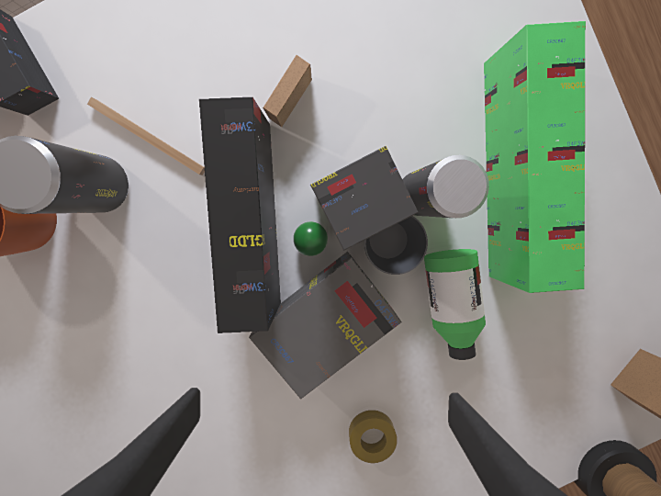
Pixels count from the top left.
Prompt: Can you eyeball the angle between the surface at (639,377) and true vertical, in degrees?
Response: 0

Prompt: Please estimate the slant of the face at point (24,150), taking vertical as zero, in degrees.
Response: 90

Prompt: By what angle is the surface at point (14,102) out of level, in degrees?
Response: 90

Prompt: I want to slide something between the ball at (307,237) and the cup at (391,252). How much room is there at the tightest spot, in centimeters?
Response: 4

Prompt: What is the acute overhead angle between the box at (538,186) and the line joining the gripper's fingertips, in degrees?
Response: 85

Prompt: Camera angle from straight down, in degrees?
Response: 6

